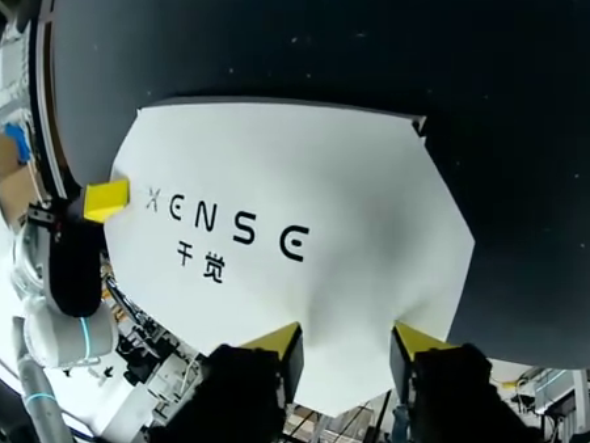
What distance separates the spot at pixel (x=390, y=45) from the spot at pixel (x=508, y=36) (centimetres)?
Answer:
6.3 centimetres
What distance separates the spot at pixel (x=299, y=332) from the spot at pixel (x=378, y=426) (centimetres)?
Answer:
176.8 centimetres
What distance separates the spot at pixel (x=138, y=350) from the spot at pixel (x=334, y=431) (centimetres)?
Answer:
176.7 centimetres
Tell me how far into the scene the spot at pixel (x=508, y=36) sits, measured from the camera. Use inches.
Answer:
3.1 inches
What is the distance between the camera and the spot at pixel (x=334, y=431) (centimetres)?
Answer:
190.9 centimetres
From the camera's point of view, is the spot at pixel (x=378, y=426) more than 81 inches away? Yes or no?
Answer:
No
